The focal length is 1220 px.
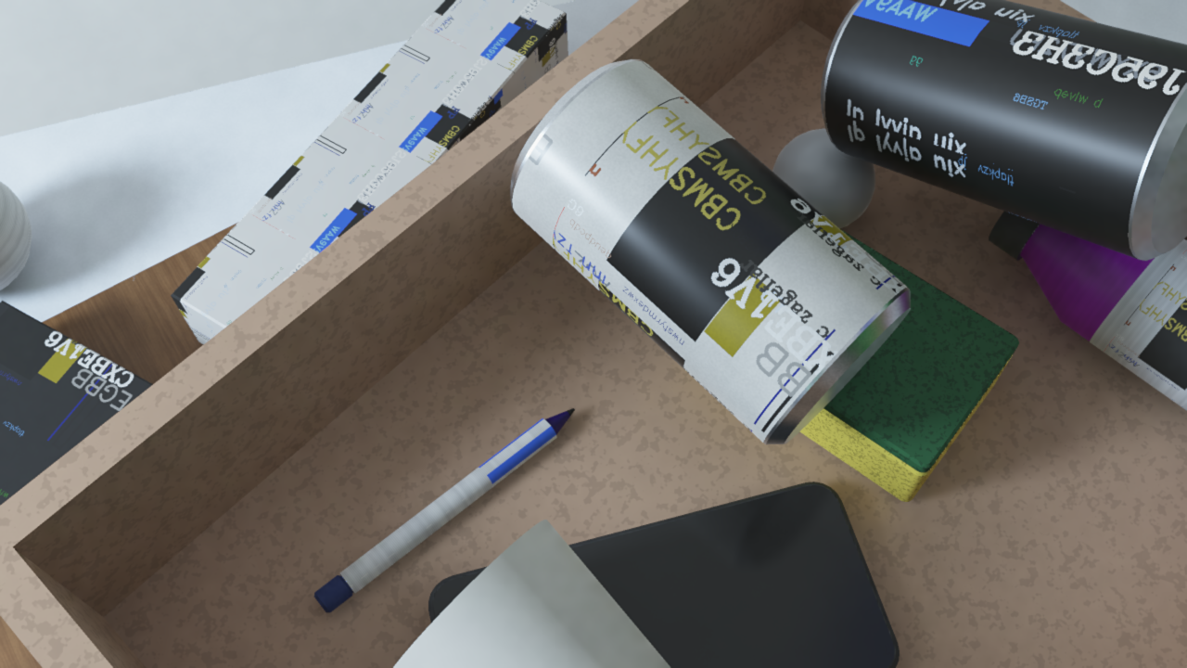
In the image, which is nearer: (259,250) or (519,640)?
(519,640)

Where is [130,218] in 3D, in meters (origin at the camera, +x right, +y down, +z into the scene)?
(-0.191, -0.048, 0.502)

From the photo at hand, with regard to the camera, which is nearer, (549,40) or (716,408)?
(716,408)

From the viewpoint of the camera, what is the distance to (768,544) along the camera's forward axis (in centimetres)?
41.6

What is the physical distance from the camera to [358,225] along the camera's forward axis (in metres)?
0.41

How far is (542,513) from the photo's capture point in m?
0.43

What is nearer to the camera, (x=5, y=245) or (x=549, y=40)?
(x=5, y=245)

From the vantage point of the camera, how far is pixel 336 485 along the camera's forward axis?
43.8 centimetres

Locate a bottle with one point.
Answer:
(1111,298)

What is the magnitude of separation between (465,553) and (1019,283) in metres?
0.24

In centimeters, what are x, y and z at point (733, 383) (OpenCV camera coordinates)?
(4.2, 1.5, 36.9)

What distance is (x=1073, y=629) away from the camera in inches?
16.10

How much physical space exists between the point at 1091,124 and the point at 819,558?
0.16 meters

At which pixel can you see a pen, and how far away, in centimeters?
(440, 512), 42.3 centimeters

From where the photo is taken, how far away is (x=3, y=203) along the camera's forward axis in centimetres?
45.9

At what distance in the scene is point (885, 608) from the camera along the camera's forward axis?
413 mm

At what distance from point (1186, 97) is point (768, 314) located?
0.445ft

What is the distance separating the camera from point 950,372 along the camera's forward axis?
0.42 meters

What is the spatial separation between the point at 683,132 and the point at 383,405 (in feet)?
0.52
